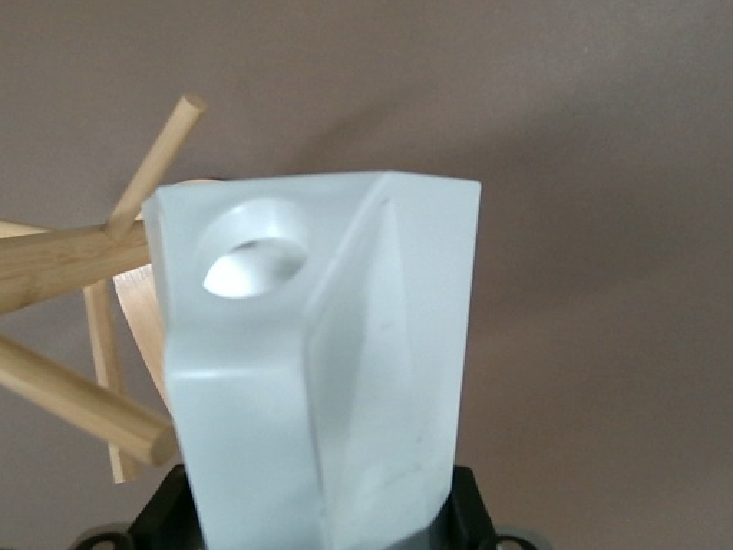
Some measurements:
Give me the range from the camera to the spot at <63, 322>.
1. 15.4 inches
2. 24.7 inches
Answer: 1
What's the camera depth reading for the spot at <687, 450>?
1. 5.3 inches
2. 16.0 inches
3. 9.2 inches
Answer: 2
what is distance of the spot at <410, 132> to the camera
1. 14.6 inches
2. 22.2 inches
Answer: 1
